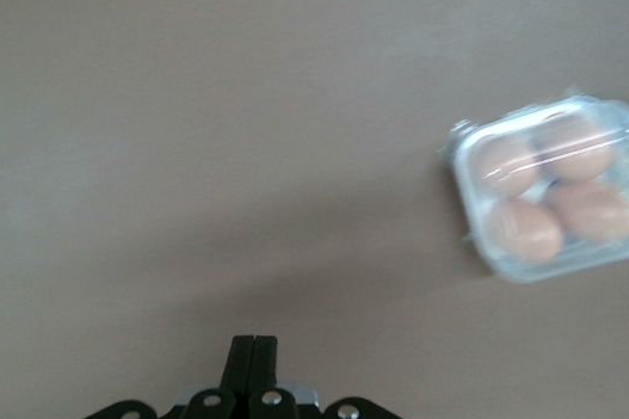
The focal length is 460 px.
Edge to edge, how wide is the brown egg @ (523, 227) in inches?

Roughly 2.2 inches

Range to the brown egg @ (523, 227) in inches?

Roughly 12.5 inches

